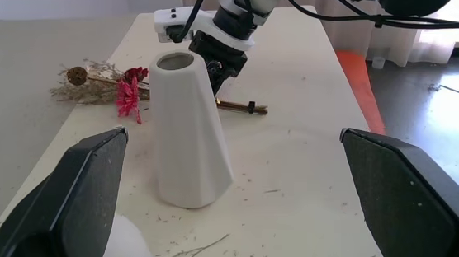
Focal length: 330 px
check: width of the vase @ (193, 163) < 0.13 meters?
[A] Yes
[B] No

[A]

